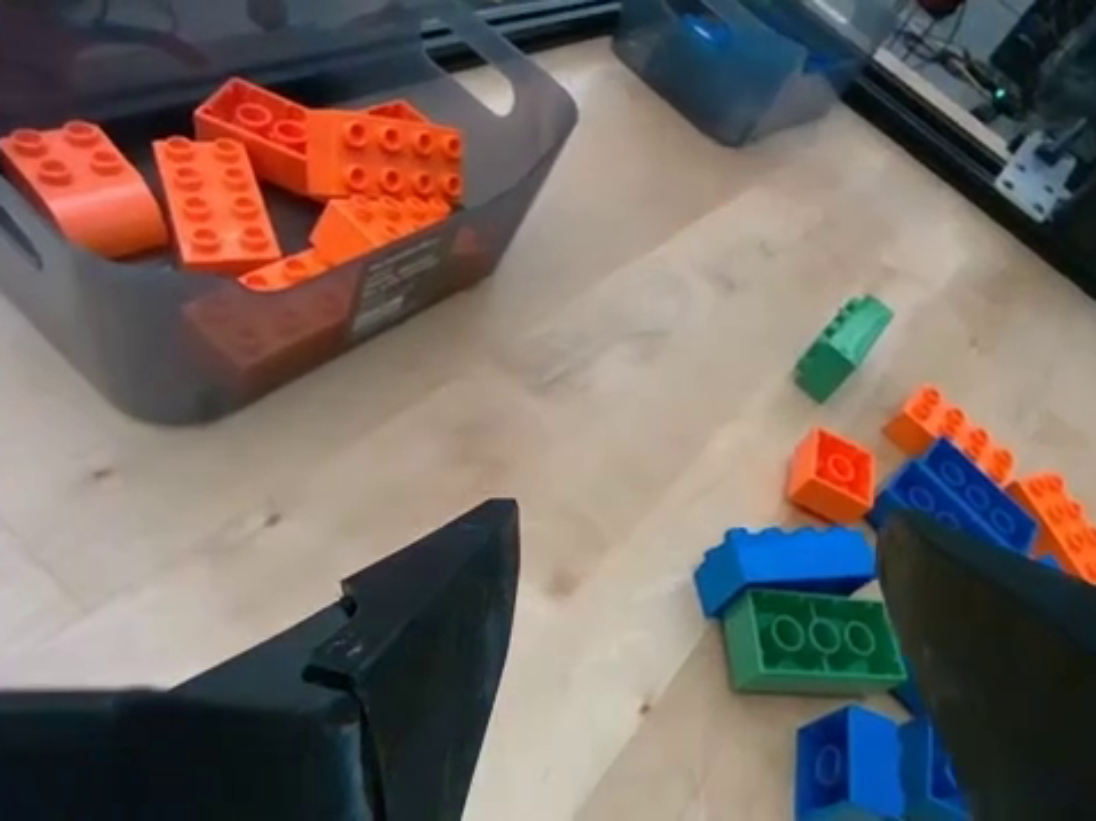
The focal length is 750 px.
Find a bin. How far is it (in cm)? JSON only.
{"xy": [129, 313], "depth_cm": 19.7}
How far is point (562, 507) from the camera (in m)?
0.289
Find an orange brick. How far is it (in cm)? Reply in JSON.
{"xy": [833, 466], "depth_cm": 34.1}
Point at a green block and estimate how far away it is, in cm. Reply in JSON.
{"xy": [812, 640], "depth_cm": 27.3}
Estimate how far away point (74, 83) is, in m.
0.270
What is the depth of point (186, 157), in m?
0.283
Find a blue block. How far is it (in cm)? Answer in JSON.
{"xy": [847, 744], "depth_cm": 24.4}
